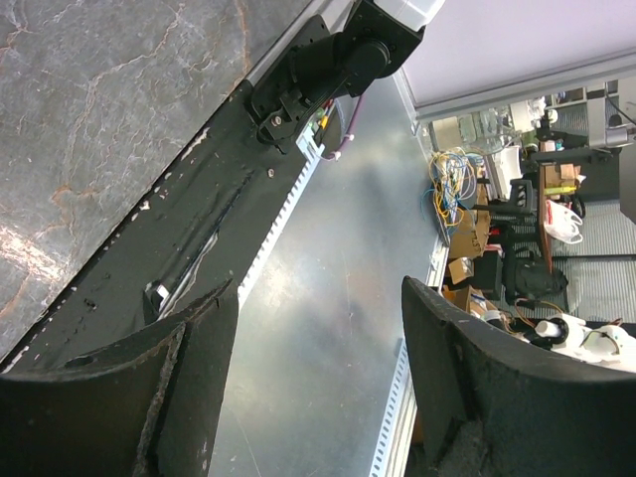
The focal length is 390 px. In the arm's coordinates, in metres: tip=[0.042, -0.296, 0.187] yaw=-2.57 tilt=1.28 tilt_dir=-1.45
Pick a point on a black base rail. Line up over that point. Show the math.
Black base rail: at (200, 239)
Spot straight below the gripper: (93, 297)
Gap right in the picture ≈ 0.079 m
Gap up in the picture ≈ 0.048 m
Picture right, in the arm's axes = (cos(yaw), sin(yaw)) = (cos(-2.57), sin(-2.57)) = (-0.841, -0.541)
Picture up, in the arm's axes = (-sin(yaw), cos(yaw)) = (0.541, -0.841)
Move = gap right · picture right + gap up · picture up = 0.079 · (-0.841, -0.541) + 0.048 · (0.541, -0.841) = (-0.040, -0.083) m
Goal = tip + move = (0.042, -0.296) + (-0.040, -0.083) = (0.002, -0.379) m
Length of the move = √((-0.040)² + (-0.083)²) = 0.092 m
Already lined up (within 0.02 m)? 0.092 ≥ 0.02, so no
